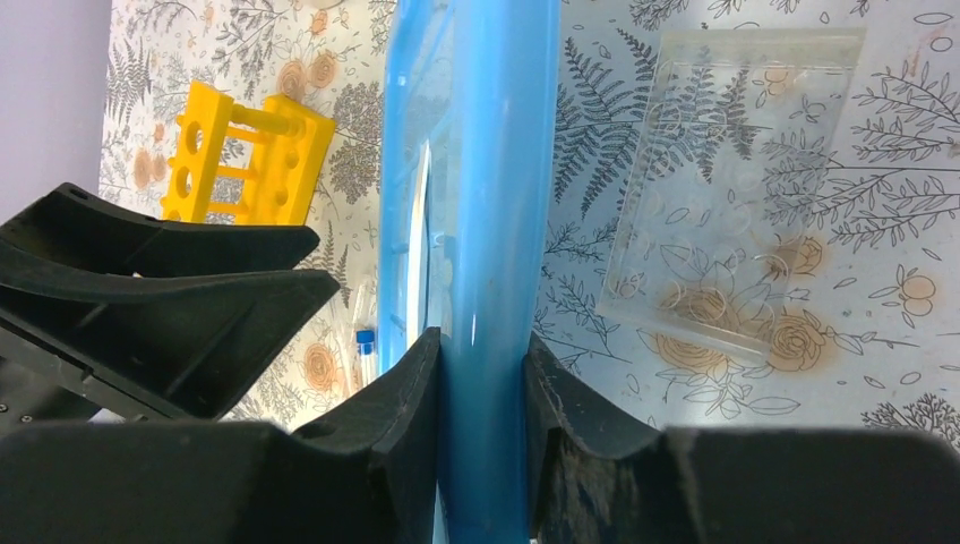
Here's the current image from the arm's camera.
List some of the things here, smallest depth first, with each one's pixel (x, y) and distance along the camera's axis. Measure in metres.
1. clear plastic box: [739, 126]; 0.231 m
2. clear tube with blue cap: [365, 304]; 0.370 m
3. yellow test tube rack: [291, 142]; 0.389 m

